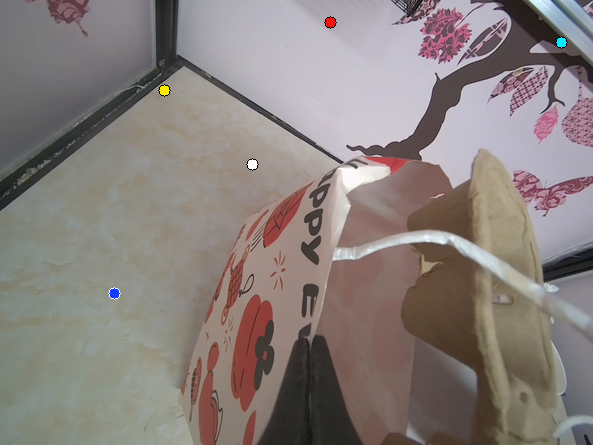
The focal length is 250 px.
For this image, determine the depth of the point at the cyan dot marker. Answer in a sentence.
From the lens, the point at the cyan dot marker is about 0.399 m away.
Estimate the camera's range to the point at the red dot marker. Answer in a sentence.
The camera depth at the point at the red dot marker is 0.456 m.
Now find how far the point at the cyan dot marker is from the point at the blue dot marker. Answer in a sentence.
The actual distance between the point at the blue dot marker and the point at the cyan dot marker is close to 0.781 m.
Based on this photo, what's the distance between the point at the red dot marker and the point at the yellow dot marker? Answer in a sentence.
The point at the red dot marker and the point at the yellow dot marker are 0.343 m apart.
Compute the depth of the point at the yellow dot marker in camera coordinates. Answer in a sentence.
The point at the yellow dot marker has a depth from the camera of 0.492 m.
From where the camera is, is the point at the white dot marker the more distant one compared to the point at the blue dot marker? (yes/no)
yes
